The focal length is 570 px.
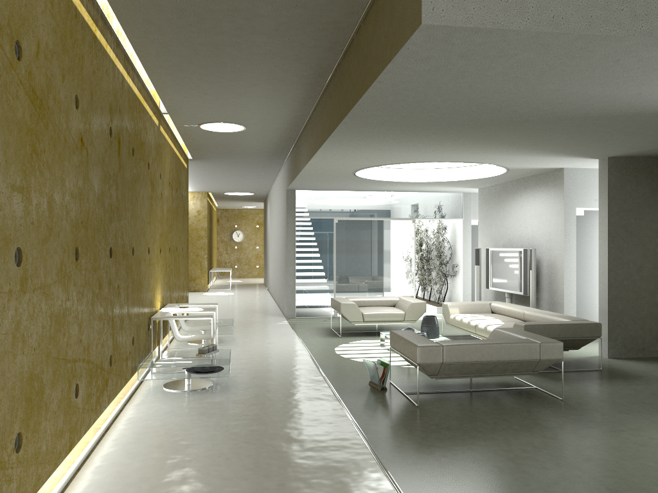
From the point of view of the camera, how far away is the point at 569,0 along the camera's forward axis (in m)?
3.20

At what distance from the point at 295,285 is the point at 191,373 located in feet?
20.3

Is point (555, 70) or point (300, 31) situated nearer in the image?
point (555, 70)

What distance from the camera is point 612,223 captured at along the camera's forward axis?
7635 millimetres

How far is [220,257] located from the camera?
26.6 meters

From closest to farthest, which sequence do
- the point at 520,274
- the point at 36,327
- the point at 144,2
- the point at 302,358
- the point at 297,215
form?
the point at 36,327
the point at 144,2
the point at 302,358
the point at 520,274
the point at 297,215

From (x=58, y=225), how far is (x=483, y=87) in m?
3.11

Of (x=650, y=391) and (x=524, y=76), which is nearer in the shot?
(x=524, y=76)

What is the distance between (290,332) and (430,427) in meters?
5.40

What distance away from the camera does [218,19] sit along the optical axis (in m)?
4.51

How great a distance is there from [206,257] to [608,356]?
1359 centimetres

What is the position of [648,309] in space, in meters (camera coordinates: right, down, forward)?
(4.33, 0.86, 7.72)

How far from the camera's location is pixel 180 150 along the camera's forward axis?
1024cm

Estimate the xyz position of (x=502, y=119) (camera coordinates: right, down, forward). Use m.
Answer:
(1.64, -1.20, 5.38)

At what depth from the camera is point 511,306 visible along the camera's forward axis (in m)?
8.72

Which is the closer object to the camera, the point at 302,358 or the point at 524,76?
the point at 524,76

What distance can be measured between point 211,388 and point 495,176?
612 centimetres

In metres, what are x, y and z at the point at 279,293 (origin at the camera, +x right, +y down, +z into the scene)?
(-1.24, 1.16, 14.17)

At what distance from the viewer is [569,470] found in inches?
150

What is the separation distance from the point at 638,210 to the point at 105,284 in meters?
6.80

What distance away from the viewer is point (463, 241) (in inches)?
496

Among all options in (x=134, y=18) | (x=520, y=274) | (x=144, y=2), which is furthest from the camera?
(x=520, y=274)

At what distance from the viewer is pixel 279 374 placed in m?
6.67
